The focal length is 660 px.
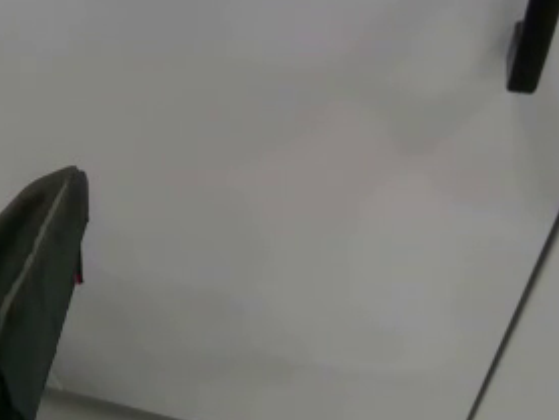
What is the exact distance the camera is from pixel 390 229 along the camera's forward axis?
350mm

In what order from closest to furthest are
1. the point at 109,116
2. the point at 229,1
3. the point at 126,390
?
the point at 229,1
the point at 109,116
the point at 126,390

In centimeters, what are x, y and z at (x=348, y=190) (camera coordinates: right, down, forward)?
(3.5, -1.0, 33.7)

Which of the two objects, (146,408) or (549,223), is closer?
(549,223)

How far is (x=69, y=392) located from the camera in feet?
2.271

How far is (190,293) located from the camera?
0.447 metres

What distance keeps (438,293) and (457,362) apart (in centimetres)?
7.1

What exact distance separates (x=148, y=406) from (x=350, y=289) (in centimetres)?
29.7

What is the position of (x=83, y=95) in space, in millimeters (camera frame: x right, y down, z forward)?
(-100, -59, 341)

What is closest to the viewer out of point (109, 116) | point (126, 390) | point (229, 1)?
point (229, 1)

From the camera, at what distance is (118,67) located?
12.60 inches

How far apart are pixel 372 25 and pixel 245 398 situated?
0.363 meters

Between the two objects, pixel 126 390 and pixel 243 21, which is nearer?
pixel 243 21

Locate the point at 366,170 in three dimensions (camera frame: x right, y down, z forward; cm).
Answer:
(4.2, -1.9, 32.4)

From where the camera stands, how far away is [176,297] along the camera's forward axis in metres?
0.457

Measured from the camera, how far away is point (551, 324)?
36.8 cm

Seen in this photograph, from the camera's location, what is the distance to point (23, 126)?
37.1cm

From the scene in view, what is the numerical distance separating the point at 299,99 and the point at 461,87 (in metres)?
0.072

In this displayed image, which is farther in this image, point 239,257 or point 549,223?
point 239,257

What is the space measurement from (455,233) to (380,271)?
56mm

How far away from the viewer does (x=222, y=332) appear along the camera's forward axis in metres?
0.473

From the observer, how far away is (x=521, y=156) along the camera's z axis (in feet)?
0.957

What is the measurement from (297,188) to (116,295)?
197 mm
